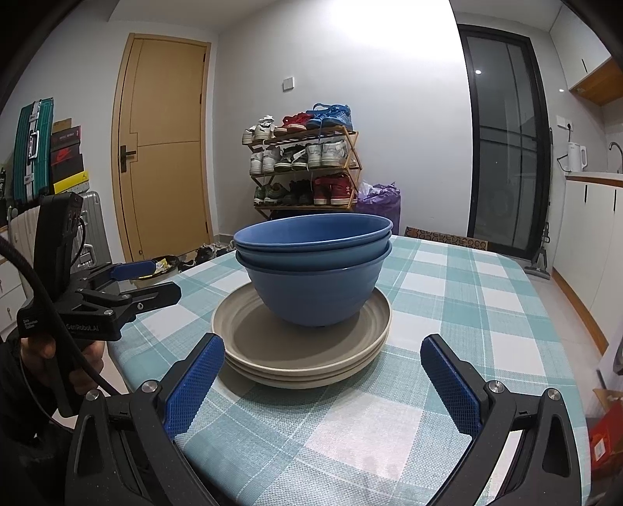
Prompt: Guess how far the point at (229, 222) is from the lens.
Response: about 222.3 cm

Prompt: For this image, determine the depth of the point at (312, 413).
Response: about 16.7 cm

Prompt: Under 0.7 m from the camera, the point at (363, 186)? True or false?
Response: false

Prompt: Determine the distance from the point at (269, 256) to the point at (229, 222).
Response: about 219.1 cm

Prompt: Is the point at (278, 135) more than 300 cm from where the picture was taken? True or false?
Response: false

